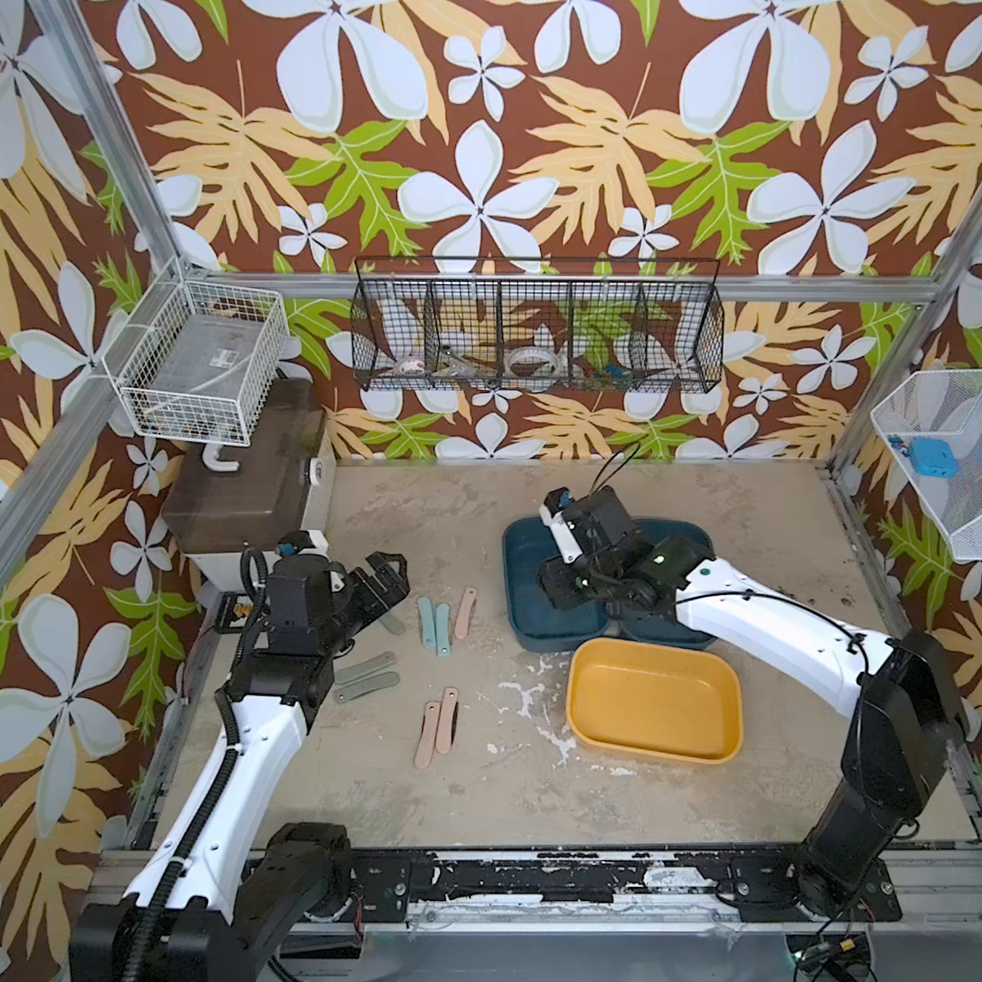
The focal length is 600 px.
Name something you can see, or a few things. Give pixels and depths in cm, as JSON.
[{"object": "pink folding knife", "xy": [447, 727], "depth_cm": 88.4}, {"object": "yellow storage box", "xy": [643, 700], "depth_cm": 91.2}]
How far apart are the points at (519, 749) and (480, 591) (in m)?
0.28
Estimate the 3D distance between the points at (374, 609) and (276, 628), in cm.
13.7
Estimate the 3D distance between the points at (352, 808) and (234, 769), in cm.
38.6
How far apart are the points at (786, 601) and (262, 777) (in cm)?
47.3
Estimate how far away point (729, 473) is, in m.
1.22
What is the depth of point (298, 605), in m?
0.59
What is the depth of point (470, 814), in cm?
81.9
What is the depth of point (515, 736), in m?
0.88
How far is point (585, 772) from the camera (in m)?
0.85
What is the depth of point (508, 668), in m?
0.95
